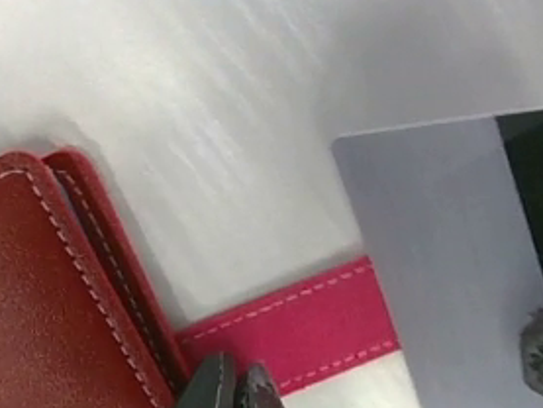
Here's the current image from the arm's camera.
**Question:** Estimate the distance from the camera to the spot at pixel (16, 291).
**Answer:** about 13.4 centimetres

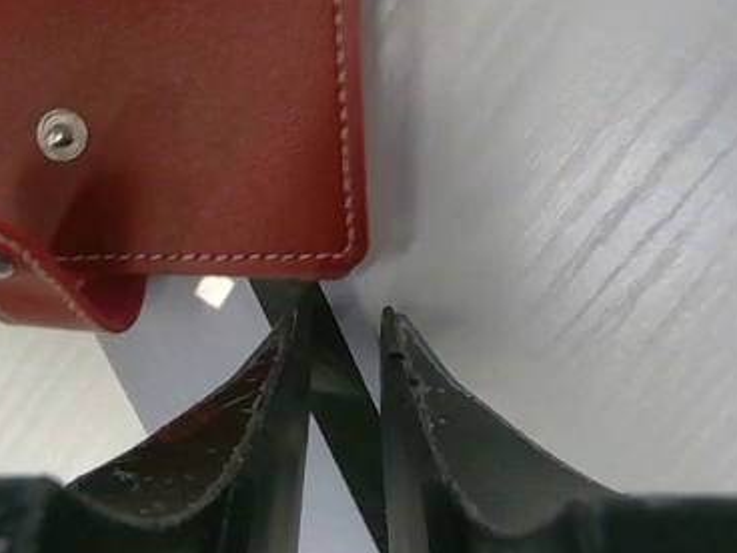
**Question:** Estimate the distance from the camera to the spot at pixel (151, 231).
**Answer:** about 13.5 centimetres

